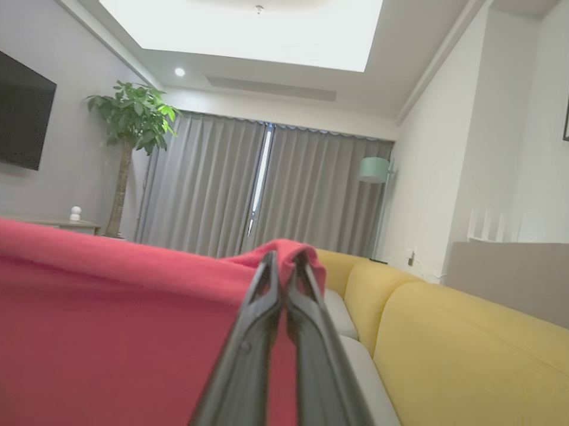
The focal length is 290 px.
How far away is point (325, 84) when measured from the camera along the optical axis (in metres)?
3.093

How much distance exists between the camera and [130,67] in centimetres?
323.7

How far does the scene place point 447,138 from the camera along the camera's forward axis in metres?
1.817

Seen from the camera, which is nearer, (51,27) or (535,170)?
(535,170)

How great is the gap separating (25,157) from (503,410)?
2929 millimetres

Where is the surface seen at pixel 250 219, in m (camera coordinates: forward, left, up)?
(3.571, 0.417, -0.079)

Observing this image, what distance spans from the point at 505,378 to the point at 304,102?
11.444 feet

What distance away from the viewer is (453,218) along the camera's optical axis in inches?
58.40

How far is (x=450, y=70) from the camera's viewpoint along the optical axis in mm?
2026

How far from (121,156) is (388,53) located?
2866 mm

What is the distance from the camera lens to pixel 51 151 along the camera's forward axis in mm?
2426

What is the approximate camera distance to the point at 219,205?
362.0 centimetres

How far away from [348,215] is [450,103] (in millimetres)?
1734

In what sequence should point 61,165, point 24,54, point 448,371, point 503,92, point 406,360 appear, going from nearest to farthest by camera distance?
point 448,371 < point 406,360 < point 503,92 < point 24,54 < point 61,165

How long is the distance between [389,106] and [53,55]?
122.56 inches

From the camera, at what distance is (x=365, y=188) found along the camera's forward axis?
11.355 feet

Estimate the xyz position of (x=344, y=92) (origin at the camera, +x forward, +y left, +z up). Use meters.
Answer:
(3.171, -0.632, 1.264)

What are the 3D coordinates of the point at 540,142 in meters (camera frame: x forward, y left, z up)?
(1.349, -1.184, 0.326)

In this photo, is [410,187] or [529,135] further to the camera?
[410,187]

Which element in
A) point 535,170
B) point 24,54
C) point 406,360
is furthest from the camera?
point 24,54

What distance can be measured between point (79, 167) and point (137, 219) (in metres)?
1.084

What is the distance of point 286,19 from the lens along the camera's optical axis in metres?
2.343

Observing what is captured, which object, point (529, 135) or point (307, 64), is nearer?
point (529, 135)
